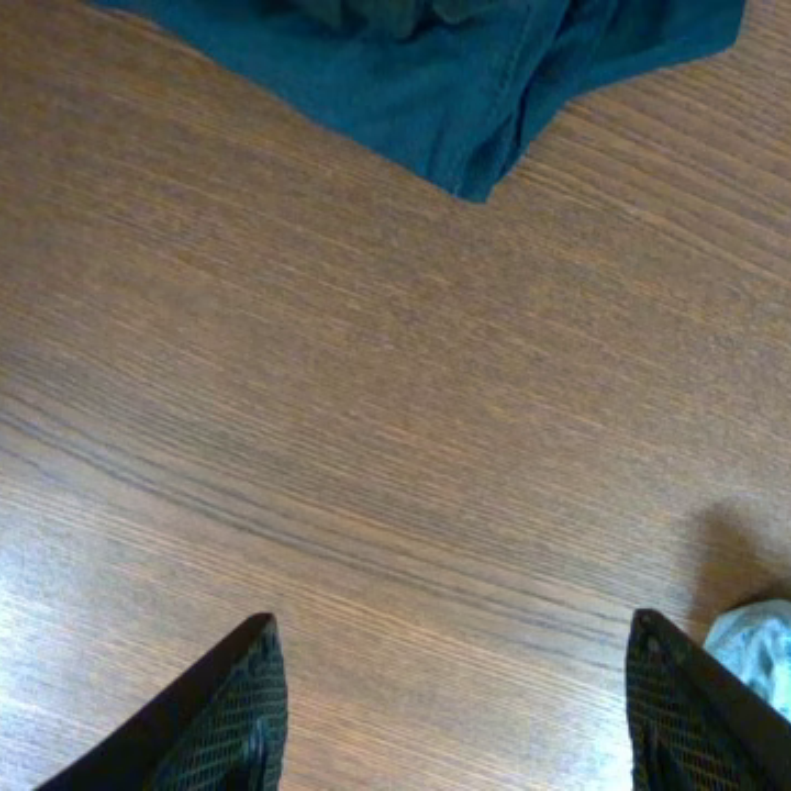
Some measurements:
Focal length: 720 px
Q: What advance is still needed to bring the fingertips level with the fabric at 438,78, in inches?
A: Roughly 6.5 in ahead of the tips.
